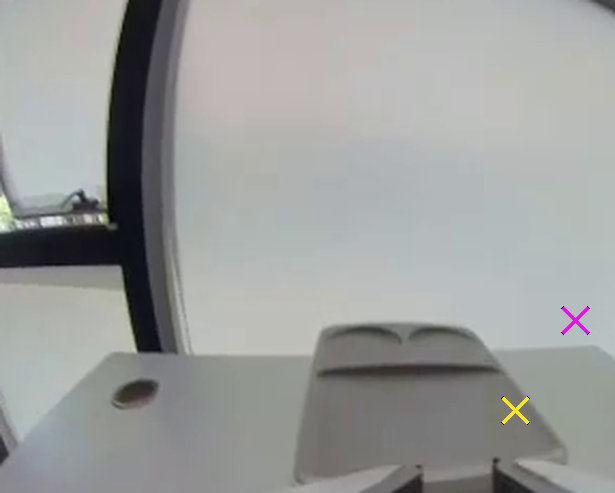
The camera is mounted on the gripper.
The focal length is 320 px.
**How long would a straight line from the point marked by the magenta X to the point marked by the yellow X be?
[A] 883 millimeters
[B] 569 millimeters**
A

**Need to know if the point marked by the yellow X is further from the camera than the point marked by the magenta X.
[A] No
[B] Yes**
A

